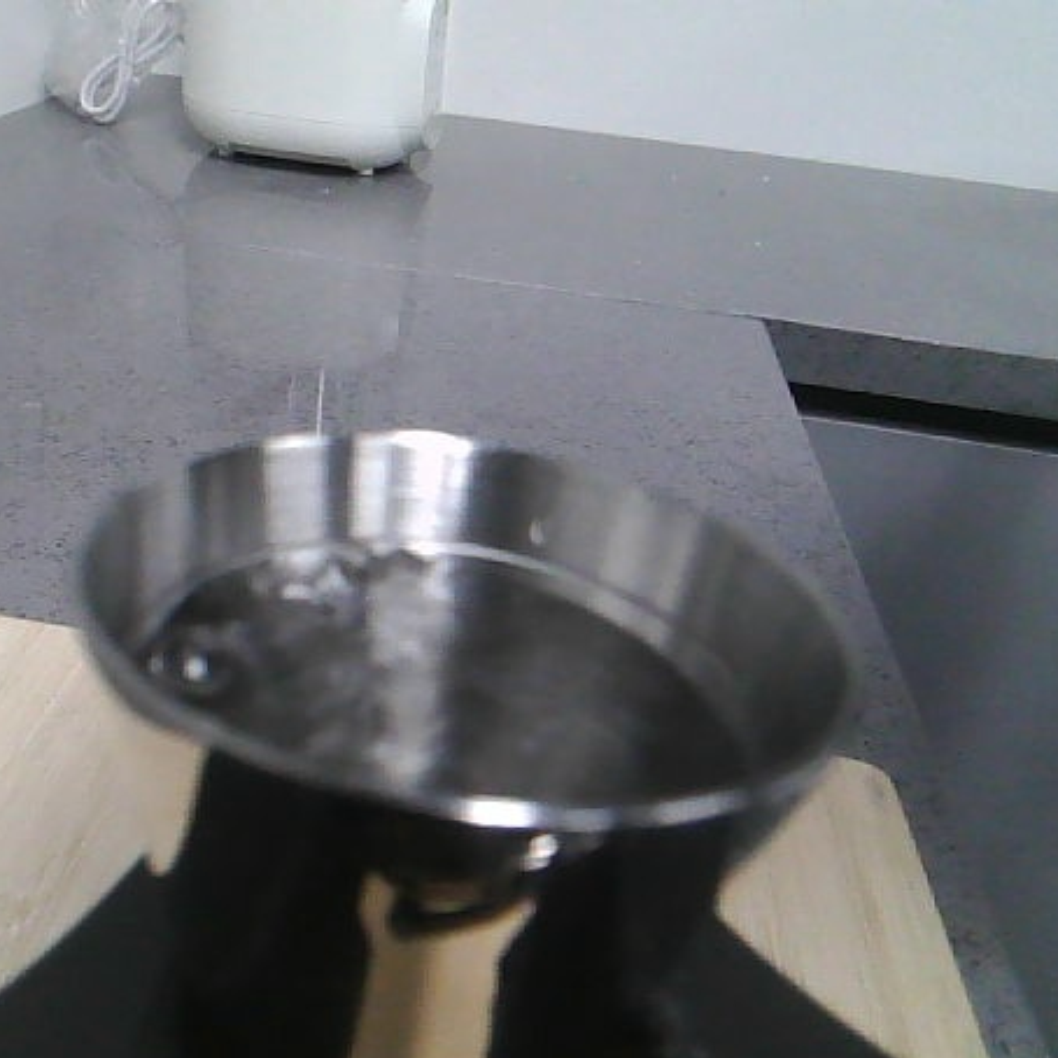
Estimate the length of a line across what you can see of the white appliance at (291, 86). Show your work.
True size ≈ 20.7 cm
Opposite edges: (182, 86), (439, 86)
Size in pixels = 439 - 182 = 257 px
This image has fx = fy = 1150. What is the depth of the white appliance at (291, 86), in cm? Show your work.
Depth = focal length × true size / size in pixels = 1150 × 20.7 / 257 = 92.6 cm
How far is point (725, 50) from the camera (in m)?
1.18
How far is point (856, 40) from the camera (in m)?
1.16
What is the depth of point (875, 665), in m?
0.39
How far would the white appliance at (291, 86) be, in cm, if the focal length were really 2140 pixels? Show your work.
Depth = focal length × true size / size in pixels = 2140 × 20.7 / 257 = 172.4 cm
